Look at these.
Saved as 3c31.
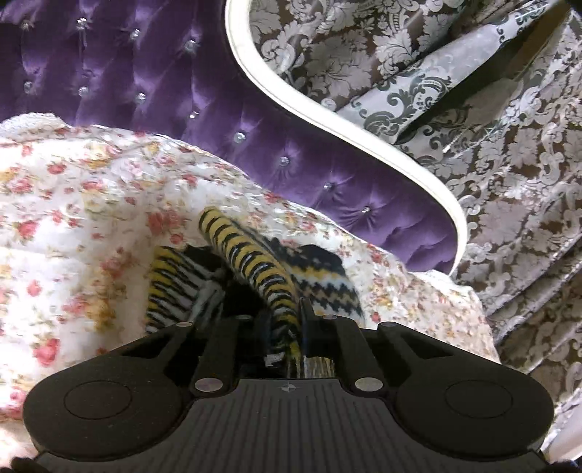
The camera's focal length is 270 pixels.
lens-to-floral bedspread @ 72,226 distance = 19 cm
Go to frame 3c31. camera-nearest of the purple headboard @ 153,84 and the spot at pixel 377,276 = the purple headboard @ 153,84
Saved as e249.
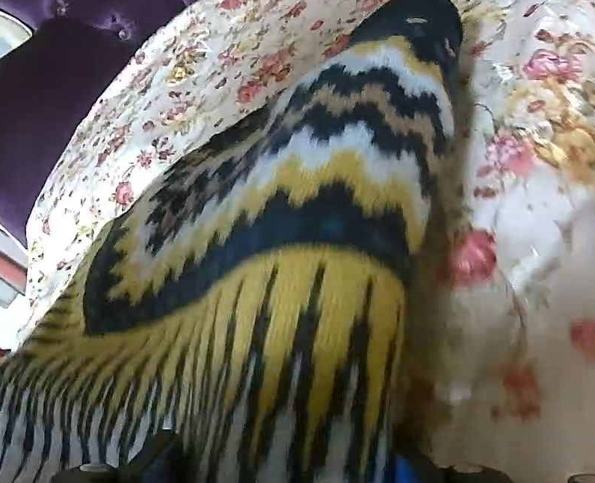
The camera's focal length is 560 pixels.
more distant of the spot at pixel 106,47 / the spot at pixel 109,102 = the spot at pixel 106,47
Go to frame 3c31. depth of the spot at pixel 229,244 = 15 cm
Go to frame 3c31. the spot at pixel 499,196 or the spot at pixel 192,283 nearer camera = the spot at pixel 192,283
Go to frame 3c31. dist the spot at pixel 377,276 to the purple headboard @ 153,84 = 50 cm
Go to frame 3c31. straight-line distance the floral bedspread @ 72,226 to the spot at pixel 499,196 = 82 cm
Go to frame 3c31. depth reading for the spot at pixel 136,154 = 30 cm
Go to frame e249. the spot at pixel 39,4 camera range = 73 cm
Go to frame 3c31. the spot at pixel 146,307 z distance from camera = 20 cm
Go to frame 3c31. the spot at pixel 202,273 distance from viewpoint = 22 cm
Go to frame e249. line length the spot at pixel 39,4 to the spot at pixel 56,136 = 23 cm
